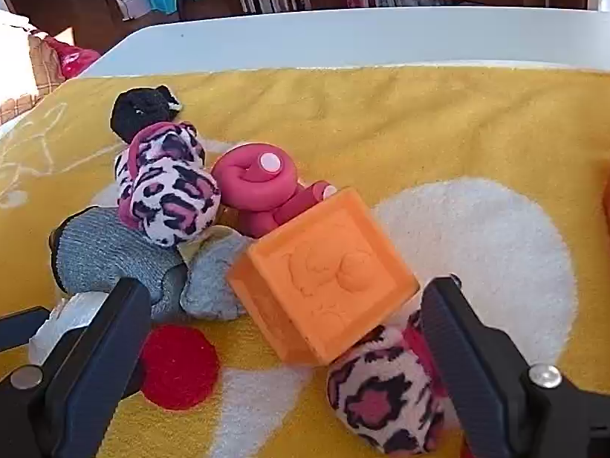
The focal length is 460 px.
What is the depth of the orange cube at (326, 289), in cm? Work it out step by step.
Physical span ≈ 5.3 cm
Edges: (283, 225), (360, 338)
Apparent span = √((360 − 283)² + (338 − 225)²) = 137 px
Distance = focal length × physical span ÷ apparent span = 460 × 5.3 ÷ 137 = 17.8 cm
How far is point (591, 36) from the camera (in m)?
0.376
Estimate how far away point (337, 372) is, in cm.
16.4
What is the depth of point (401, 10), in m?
0.520
